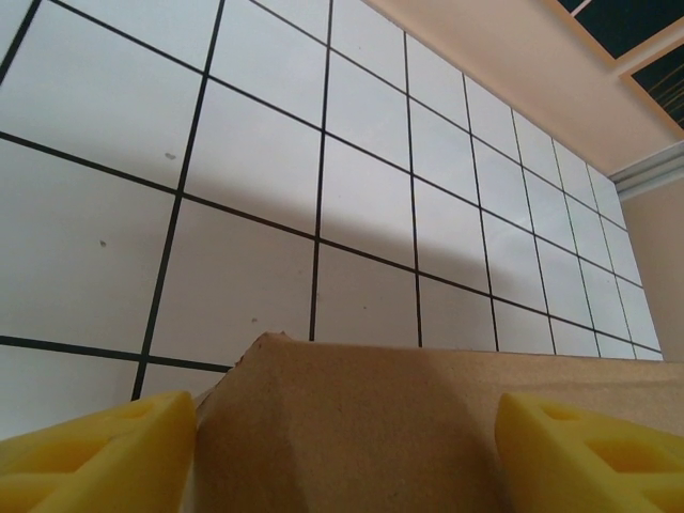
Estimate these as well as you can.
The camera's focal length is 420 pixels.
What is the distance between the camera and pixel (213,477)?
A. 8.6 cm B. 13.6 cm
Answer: A
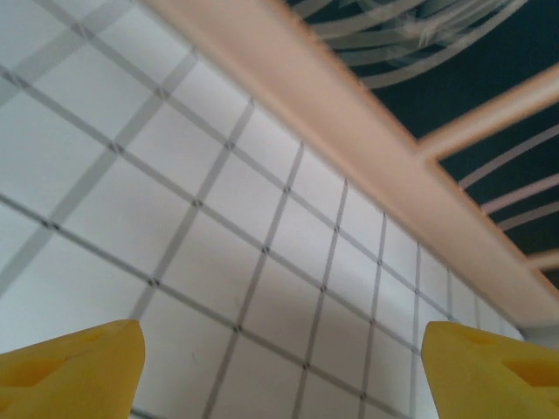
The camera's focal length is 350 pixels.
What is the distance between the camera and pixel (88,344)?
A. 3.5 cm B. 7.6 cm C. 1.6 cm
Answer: B
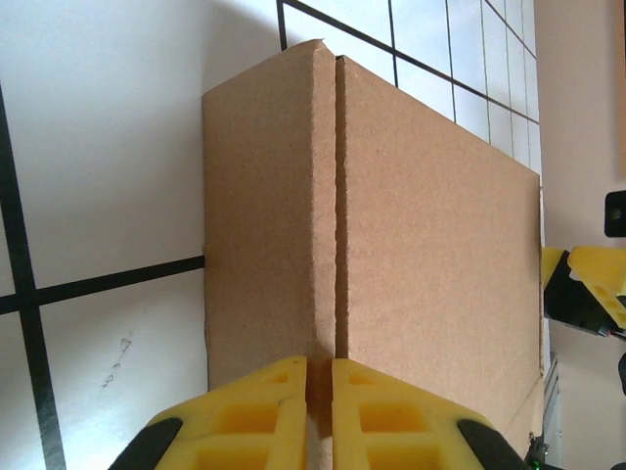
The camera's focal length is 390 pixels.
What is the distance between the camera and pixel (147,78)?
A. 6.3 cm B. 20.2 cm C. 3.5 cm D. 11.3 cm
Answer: D
